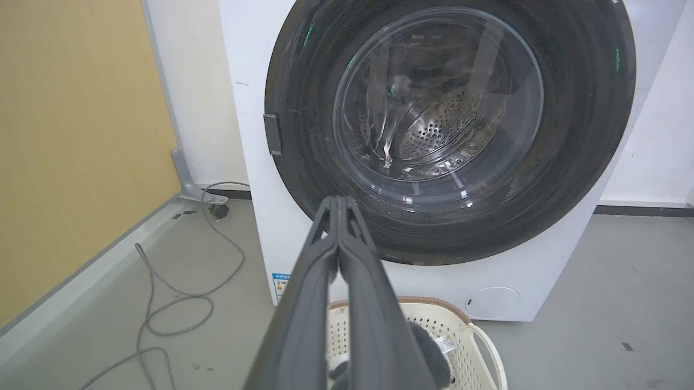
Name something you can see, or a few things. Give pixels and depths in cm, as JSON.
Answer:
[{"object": "yellow panel", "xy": [70, 136], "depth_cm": 64.5}, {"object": "door", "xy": [585, 136], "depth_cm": 34.2}]

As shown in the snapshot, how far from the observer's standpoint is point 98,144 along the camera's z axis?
2.374 feet

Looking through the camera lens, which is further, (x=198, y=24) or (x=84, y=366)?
(x=198, y=24)

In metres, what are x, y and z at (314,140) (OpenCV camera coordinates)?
(-0.047, -0.076, 0.413)

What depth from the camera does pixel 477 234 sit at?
0.435m

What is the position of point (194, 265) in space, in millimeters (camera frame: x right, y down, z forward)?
(-467, 237, 822)

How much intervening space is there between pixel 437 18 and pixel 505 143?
0.226 m

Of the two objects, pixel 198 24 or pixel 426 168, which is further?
pixel 198 24

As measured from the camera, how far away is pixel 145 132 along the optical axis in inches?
34.39

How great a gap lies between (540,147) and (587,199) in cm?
15.6

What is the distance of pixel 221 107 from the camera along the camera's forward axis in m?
0.972

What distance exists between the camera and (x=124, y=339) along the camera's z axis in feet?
1.984

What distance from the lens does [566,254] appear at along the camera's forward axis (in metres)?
0.488

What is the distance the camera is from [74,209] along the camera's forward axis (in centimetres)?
67.2

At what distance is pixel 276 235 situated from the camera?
532mm

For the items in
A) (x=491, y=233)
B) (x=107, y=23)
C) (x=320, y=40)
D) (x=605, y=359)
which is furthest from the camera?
(x=107, y=23)

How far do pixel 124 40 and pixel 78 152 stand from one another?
1.194 feet

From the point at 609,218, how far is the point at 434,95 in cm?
107.6
